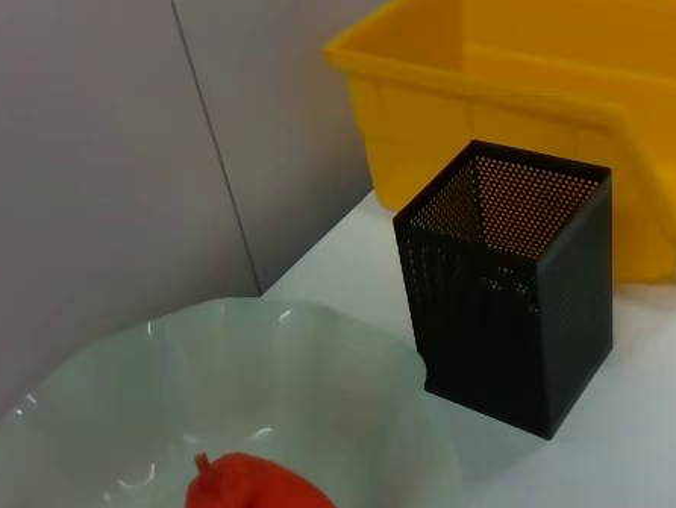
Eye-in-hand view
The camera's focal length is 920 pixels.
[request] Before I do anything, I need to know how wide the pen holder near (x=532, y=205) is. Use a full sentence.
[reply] The real width of the pen holder near (x=532, y=205) is roughly 0.097 m.
